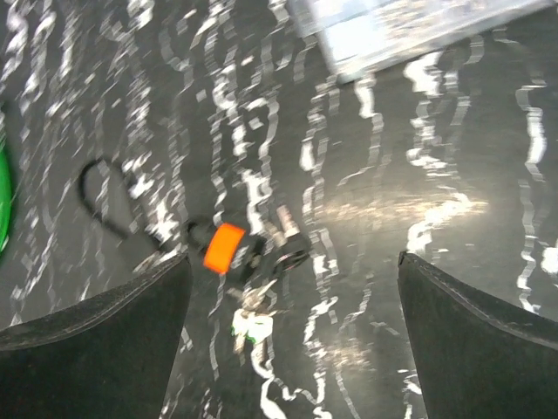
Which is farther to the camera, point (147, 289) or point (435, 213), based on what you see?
point (435, 213)

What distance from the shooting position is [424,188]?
0.329m

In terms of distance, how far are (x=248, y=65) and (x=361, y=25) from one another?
118 mm

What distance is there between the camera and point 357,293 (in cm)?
33.4

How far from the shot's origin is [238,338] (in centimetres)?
35.8

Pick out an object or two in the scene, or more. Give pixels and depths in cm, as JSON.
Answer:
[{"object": "padlock", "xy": [226, 247], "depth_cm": 34.7}]

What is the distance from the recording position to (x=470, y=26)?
0.315 meters

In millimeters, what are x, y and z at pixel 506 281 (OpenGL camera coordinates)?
(190, -60, -303)

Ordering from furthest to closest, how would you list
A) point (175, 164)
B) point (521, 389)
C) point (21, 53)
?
point (21, 53), point (175, 164), point (521, 389)

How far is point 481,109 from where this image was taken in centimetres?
32.3

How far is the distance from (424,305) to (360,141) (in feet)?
0.826

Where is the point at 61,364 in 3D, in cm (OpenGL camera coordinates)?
(-3.9, -2.8, -7.0)

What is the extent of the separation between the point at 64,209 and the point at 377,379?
1.211 feet

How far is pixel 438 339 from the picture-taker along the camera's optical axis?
0.343ft

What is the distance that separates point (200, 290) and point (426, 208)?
22.7cm

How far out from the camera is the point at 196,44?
40.7 centimetres

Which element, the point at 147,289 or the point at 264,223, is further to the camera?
the point at 264,223

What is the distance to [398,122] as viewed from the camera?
34.1 centimetres
